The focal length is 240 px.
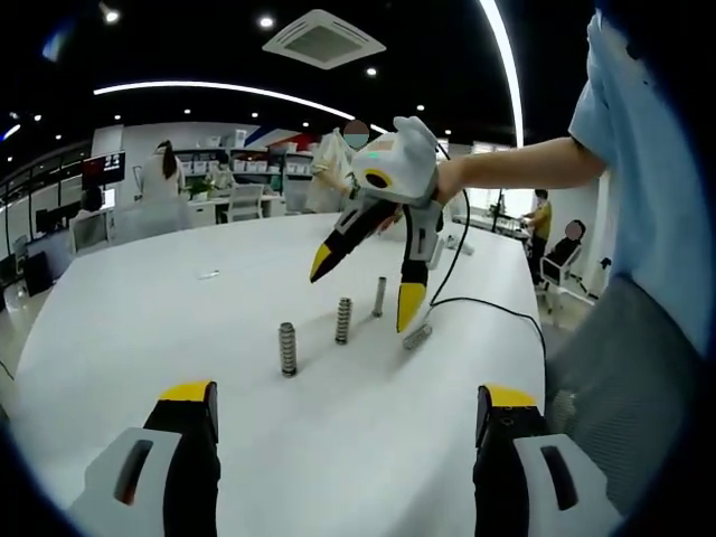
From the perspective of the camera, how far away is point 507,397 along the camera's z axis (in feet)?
0.265

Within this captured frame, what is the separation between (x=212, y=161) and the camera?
4.188 meters

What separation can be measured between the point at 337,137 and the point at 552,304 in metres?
2.961

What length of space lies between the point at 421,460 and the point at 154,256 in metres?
0.737

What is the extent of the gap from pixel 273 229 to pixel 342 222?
0.681 metres

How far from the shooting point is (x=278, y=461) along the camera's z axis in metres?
0.129

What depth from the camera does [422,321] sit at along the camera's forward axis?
0.340 metres

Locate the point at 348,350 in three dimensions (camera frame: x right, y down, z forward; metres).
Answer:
(-0.004, 0.084, 0.265)

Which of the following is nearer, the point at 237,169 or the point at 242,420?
the point at 242,420

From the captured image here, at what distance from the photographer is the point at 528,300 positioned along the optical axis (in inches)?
17.43

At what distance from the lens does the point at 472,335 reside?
0.309 metres

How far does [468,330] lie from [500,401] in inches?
10.48

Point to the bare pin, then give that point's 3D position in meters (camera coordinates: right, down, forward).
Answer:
[380, 297], at (0.041, 0.027, 0.333)

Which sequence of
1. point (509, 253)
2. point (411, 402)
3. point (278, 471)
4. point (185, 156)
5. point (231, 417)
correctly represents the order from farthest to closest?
point (185, 156) → point (509, 253) → point (411, 402) → point (231, 417) → point (278, 471)

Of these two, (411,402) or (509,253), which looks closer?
(411,402)

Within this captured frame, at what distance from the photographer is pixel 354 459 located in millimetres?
139

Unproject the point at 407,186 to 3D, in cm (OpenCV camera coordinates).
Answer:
(5.1, -8.5, 20.2)

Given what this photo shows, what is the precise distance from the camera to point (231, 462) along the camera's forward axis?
0.117 meters
